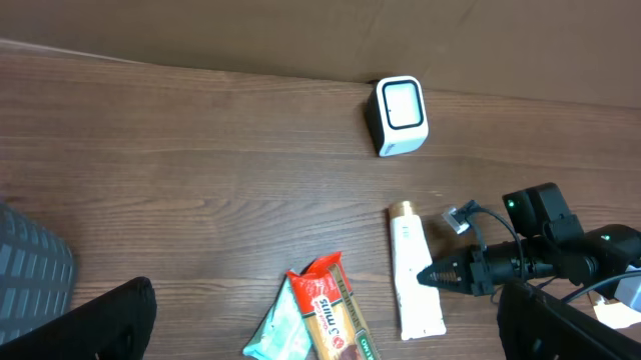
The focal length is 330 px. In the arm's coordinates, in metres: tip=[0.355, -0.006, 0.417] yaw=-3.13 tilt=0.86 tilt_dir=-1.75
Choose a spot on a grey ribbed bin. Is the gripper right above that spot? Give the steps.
Grey ribbed bin: pixel (36, 259)
Going straight down, the gripper lands at: (257, 308)
Offset right in the picture ≈ -0.242 m
Offset up in the picture ≈ 0.043 m
Picture right, in the arm's axes = (cos(yaw), sin(yaw)) = (cos(-3.13), sin(-3.13)) = (-1.000, -0.012)
Picture up, in the arm's axes = (-sin(yaw), cos(yaw)) = (0.012, -1.000)
Move = offset right × picture right + offset up × picture up = -0.242 × (-1.000, -0.012) + 0.043 × (0.012, -1.000) = (0.243, -0.040) m
New position = tip + move = (0.355, -0.006) + (0.243, -0.040) = (0.598, -0.046) m
Distance to move = √(0.243² + (-0.040)²) = 0.246 m
Lined up (within 0.02 m)? 0.246 ≥ 0.02, so no
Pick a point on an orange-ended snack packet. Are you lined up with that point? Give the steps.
Orange-ended snack packet: pixel (335, 321)
Going straight down, the gripper lands at: (257, 308)
Offset right in the picture ≈ 0.111 m
Offset up in the picture ≈ -0.016 m
Picture right, in the arm's axes = (cos(yaw), sin(yaw)) = (cos(-3.13), sin(-3.13)) = (-1.000, -0.012)
Picture up, in the arm's axes = (-sin(yaw), cos(yaw)) = (0.012, -1.000)
Move = offset right × picture right + offset up × picture up = 0.111 × (-1.000, -0.012) + (-0.016) × (0.012, -1.000) = (-0.111, 0.015) m
New position = tip + move = (0.355, -0.006) + (-0.111, 0.015) = (0.244, 0.009) m
Distance to move = √((-0.111)² + 0.015²) = 0.112 m
Lined up (within 0.02 m)? 0.112 ≥ 0.02, so no
